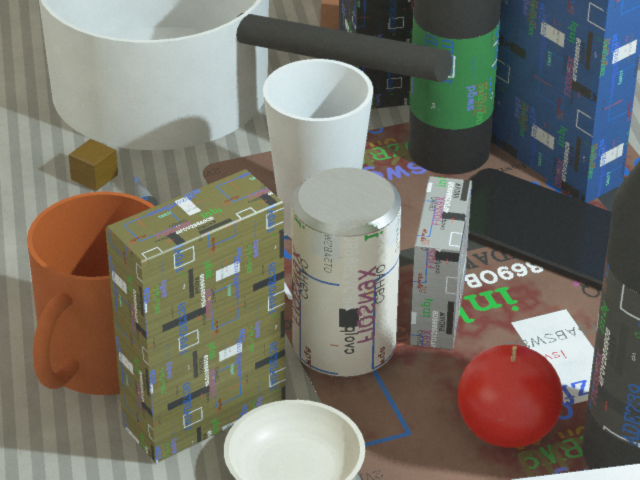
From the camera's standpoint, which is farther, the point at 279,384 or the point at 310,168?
the point at 310,168

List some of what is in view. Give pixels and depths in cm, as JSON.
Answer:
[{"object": "cup", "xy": [315, 137], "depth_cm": 121.3}, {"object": "phone", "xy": [539, 226], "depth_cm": 128.5}]

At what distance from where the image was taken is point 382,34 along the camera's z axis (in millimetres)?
1368

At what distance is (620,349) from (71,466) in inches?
13.12

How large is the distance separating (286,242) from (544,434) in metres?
0.258

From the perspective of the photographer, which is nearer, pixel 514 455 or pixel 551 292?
pixel 514 455

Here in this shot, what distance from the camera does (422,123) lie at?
52.27 inches

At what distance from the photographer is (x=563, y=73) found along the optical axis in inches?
50.29

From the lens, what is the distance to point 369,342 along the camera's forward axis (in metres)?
1.159

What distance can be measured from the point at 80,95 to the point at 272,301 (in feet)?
1.067

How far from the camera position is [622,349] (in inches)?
40.97

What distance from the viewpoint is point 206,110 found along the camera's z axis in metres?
1.357

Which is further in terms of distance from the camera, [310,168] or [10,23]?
[10,23]

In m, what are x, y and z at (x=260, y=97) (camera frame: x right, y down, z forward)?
(-0.045, -0.107, 1.404)

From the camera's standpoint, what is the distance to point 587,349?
1199mm

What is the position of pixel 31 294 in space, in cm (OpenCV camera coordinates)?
(-19.1, 3.6, 124.0)

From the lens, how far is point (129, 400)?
1116mm
